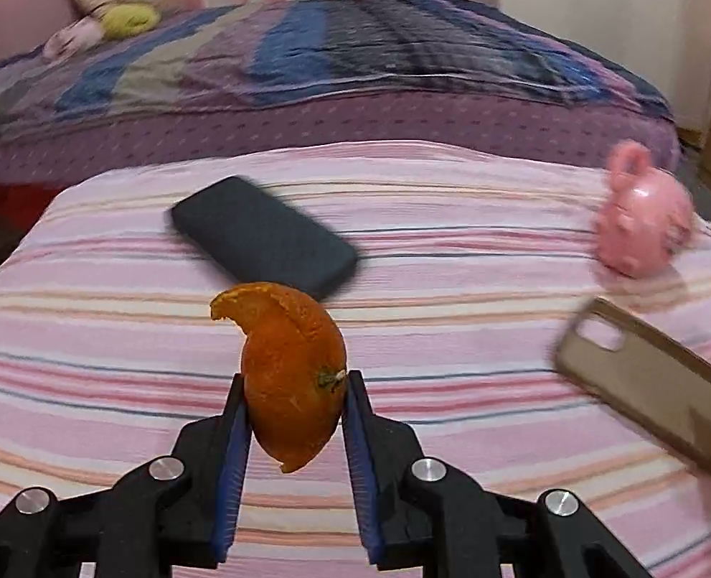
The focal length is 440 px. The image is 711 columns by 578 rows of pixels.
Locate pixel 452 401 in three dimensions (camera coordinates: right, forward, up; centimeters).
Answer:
(5.3, 22.9, -6.0)

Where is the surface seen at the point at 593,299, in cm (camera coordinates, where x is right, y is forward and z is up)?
(16.7, 27.7, -0.8)

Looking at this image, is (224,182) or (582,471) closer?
(582,471)

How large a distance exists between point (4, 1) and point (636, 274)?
2.232 metres

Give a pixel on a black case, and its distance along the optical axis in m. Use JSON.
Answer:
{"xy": [264, 245], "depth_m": 0.303}

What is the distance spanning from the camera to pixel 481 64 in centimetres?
79.5

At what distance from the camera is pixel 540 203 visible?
1.199ft

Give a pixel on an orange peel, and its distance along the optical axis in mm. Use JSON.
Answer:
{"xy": [290, 378], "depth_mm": 97}

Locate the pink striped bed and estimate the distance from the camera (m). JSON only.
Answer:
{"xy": [81, 396], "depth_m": 0.214}

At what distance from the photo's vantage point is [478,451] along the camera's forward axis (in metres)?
0.205

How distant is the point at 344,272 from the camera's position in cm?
29.2

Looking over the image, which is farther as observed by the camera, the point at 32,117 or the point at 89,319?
the point at 32,117

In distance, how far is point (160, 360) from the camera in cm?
24.0

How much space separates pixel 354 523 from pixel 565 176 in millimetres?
373

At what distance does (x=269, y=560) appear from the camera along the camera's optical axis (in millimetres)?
162

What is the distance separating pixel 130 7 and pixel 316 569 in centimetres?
206.1

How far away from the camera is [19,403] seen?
20.2 centimetres

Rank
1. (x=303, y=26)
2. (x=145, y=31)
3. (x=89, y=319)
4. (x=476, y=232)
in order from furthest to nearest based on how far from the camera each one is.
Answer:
(x=145, y=31) → (x=303, y=26) → (x=476, y=232) → (x=89, y=319)

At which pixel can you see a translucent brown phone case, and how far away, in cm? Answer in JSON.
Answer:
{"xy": [655, 385], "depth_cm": 22.7}

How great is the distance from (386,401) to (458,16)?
5.259 ft

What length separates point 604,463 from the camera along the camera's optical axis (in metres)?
0.194

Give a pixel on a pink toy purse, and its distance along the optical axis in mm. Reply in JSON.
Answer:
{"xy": [644, 231], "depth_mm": 276}
